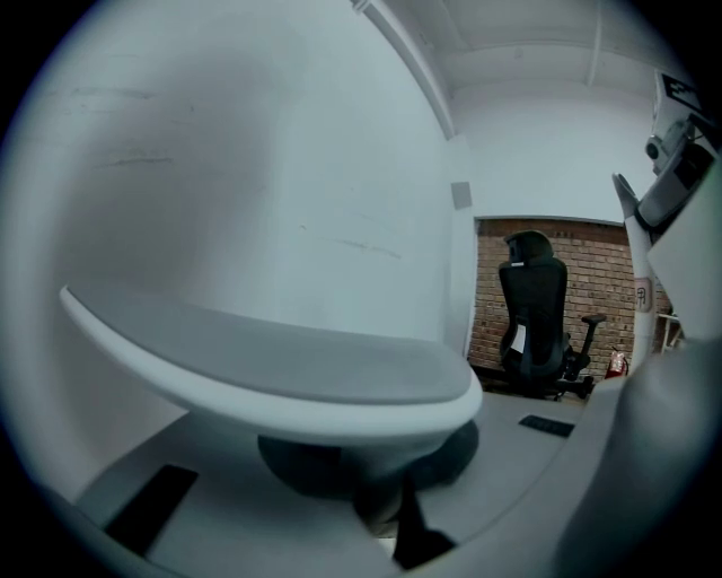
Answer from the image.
- pixel (317, 248) distance from pixel (213, 195) (cm): 18
- depth reading for pixel (299, 273) (cm): 27
- pixel (213, 195) distance from viewpoint (cm): 16
- Distance (pixel (299, 227), pixel (289, 158)) (cm): 12
- distance from pixel (397, 238) to pixel (214, 266) (cm): 48
- further back: pixel (317, 248) or pixel (214, 266): pixel (317, 248)
- greater camera distance (pixel (299, 227), pixel (397, 238)): pixel (397, 238)
